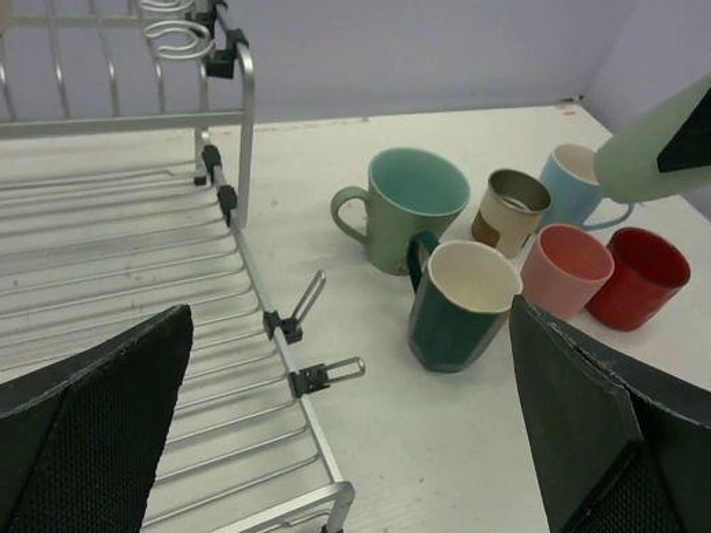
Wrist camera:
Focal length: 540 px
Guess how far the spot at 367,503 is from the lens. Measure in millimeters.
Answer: 420 millimeters
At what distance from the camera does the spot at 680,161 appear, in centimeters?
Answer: 36.9 centimeters
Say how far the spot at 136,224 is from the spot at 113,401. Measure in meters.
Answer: 0.493 meters
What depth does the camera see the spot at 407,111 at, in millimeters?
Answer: 880 millimeters
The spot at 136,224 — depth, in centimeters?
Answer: 57.3 centimeters
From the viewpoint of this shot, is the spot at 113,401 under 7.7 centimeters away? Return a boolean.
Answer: false
